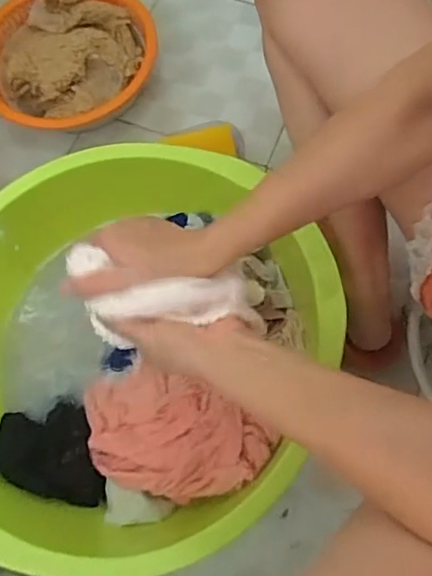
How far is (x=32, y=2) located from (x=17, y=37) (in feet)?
0.192

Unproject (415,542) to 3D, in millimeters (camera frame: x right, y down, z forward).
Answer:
(125, 154, 355)

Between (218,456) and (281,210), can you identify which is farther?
(218,456)

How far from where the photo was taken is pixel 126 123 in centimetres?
85.5

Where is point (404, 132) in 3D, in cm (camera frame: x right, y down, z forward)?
(13.8, -11.5, 37.8)

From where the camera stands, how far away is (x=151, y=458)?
604 millimetres

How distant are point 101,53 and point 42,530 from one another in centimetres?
62.8

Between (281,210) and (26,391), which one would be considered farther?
(26,391)

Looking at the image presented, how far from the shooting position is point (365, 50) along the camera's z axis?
19.22 inches

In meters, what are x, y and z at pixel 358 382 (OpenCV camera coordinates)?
(0.105, 0.065, 0.403)

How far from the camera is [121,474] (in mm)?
617

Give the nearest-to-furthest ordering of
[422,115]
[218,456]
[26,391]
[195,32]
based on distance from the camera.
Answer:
[422,115] → [218,456] → [26,391] → [195,32]

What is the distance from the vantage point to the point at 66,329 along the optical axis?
2.380 ft

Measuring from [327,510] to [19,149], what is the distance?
2.191ft

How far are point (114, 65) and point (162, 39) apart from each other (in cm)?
11.9

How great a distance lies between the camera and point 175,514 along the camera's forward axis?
625 millimetres

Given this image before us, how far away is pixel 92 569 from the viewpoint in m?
0.544

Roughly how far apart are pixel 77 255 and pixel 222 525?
278mm

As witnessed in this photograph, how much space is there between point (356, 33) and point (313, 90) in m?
0.069

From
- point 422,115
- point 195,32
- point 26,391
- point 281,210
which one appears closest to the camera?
point 422,115

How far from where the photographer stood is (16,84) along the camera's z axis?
0.840m

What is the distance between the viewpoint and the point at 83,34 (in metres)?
0.815
